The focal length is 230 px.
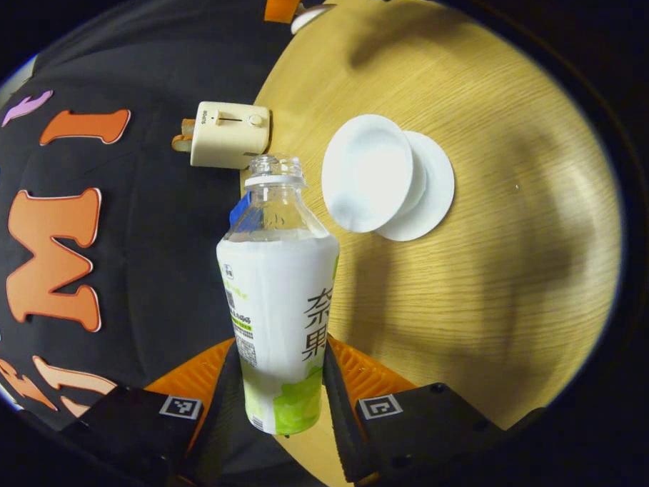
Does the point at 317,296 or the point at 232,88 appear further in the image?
the point at 232,88

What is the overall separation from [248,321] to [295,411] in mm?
82

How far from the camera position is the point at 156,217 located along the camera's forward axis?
44.4cm

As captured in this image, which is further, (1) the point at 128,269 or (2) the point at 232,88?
(2) the point at 232,88

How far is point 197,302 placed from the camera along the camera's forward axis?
0.494m

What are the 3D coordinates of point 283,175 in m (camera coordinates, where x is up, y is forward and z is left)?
(0.036, 0.100, 0.018)

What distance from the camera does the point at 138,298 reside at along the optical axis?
0.396 meters

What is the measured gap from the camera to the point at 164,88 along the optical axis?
0.394 metres

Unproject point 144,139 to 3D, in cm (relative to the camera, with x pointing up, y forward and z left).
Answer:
(32.4, 40.2, 45.3)

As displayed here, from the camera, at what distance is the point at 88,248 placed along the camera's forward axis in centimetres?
31.5

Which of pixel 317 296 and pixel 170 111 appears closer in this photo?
pixel 317 296

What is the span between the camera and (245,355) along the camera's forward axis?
0.332 feet

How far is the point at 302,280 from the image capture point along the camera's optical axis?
0.298ft

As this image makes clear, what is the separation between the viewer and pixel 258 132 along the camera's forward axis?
0.389m

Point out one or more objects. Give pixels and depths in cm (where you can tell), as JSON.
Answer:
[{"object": "water bottle", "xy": [278, 299]}, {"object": "toaster", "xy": [228, 133], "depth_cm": 35.4}, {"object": "teacup", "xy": [368, 172]}]

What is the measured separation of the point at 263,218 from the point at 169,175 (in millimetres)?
553

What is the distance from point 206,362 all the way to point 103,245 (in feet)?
1.705

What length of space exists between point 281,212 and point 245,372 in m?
0.103
